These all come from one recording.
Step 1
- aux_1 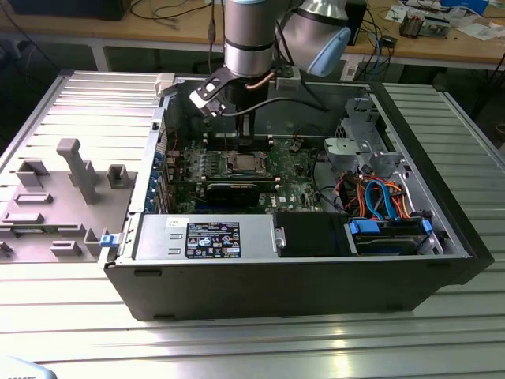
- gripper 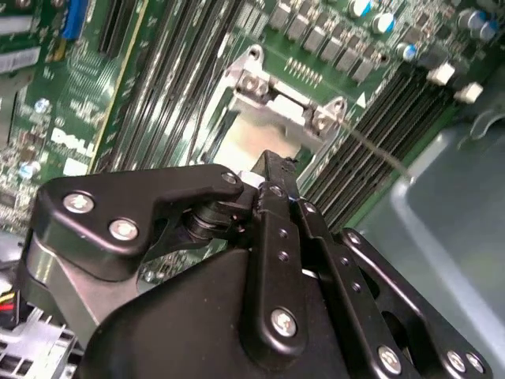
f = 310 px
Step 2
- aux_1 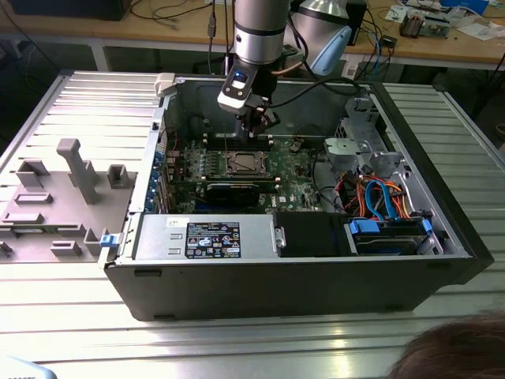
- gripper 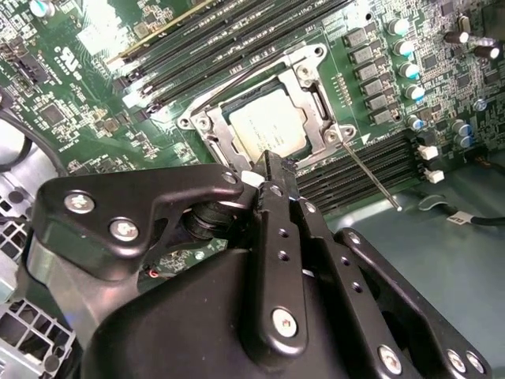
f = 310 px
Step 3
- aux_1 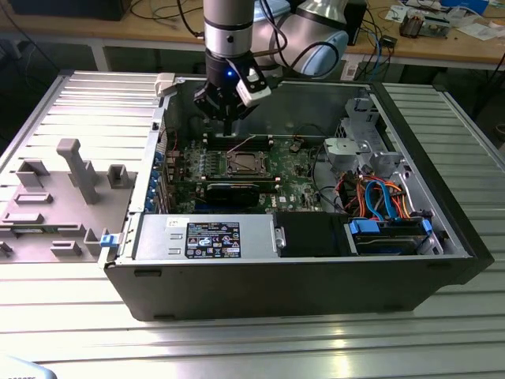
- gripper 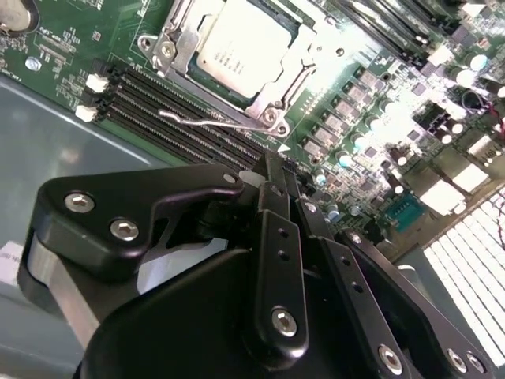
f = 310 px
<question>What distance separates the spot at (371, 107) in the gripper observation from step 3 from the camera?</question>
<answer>19.1 cm</answer>
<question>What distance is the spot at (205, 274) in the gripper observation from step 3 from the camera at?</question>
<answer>7.6 cm</answer>
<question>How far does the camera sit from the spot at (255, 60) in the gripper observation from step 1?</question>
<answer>16.5 cm</answer>
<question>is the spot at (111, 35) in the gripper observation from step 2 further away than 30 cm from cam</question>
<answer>No</answer>
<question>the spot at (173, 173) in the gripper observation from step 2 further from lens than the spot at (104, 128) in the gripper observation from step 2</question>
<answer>No</answer>
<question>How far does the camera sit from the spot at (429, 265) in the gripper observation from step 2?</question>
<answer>18.2 cm</answer>
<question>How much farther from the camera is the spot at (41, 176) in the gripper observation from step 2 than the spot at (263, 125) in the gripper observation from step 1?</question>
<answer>6.3 cm</answer>
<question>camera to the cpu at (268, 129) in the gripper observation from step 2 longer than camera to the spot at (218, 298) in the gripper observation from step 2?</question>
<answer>Yes</answer>
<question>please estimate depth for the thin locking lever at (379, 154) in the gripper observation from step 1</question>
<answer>19.2 cm</answer>
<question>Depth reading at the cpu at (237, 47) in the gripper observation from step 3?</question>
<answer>16.8 cm</answer>
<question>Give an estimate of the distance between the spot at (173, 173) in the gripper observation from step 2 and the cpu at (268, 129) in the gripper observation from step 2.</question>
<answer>11.1 cm</answer>
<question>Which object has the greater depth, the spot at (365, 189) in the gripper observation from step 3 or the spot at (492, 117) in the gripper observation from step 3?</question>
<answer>The spot at (365, 189) in the gripper observation from step 3</answer>
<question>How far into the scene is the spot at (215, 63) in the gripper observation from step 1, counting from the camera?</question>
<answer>16.6 cm</answer>
